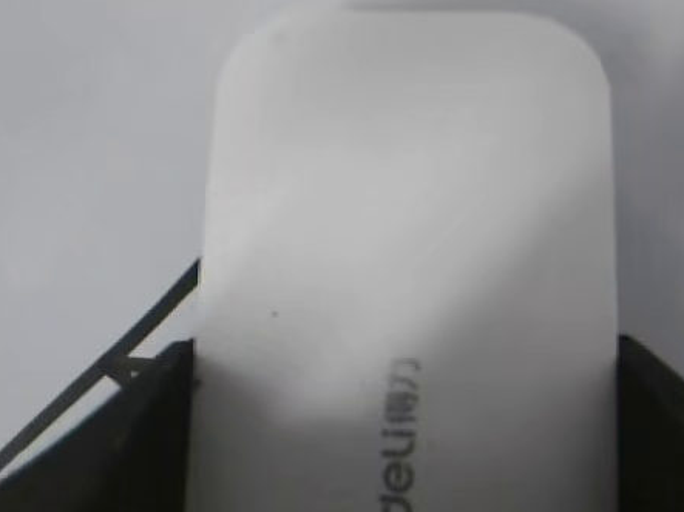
The camera is separated from the eraser at (403, 333) by 10.9 cm.
The actual distance between the spot at (471, 286) and the eraser at (403, 333) is close to 1.2 cm.
The segment joining the spot at (383, 483) and the spot at (352, 54) has a length of 6.4 cm.
Measured point to point, the spot at (366, 259) and the spot at (349, 495) are 3.3 cm apart.
The distance from the camera to the spot at (352, 54) is 11.8 cm.
Between the spot at (385, 296) and the spot at (394, 421), the distance is 1.8 cm.
The distance between the lens and the spot at (349, 495) is 10.5 cm.
The spot at (471, 286) is at a depth of 10.9 cm.
